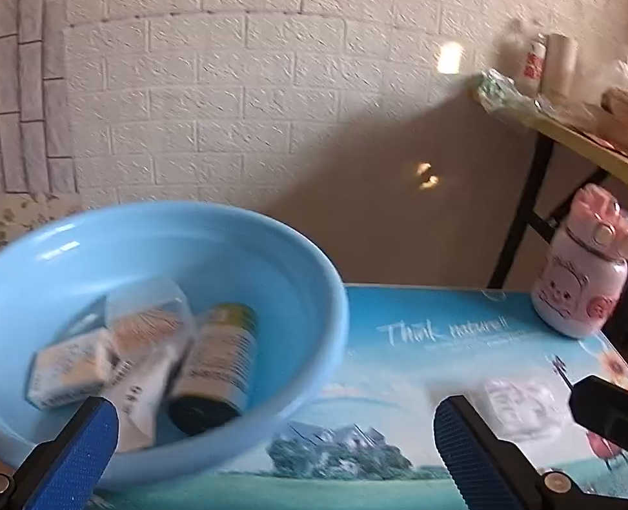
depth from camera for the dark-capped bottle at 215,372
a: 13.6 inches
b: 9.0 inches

b

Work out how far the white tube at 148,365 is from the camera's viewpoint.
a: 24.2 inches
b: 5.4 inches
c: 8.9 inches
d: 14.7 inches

c

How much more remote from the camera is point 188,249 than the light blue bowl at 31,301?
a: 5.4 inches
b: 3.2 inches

b

